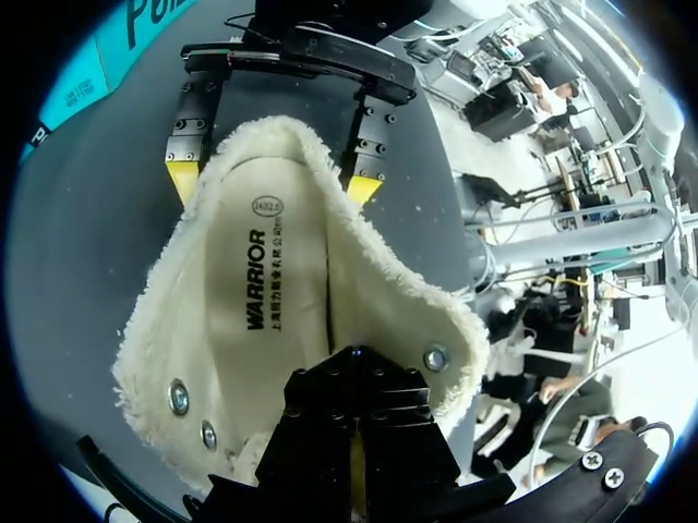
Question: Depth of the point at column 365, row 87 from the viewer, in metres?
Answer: I'd estimate 0.102 metres.

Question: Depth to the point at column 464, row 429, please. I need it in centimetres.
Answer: Roughly 19.9 centimetres from the viewpoint.

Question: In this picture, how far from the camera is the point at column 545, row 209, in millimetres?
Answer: It's about 2044 millimetres away.

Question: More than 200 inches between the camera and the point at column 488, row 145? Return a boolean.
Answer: False

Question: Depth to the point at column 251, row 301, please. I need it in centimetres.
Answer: I'd estimate 10.6 centimetres.

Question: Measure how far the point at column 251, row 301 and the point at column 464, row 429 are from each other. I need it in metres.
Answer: About 0.267 metres apart.

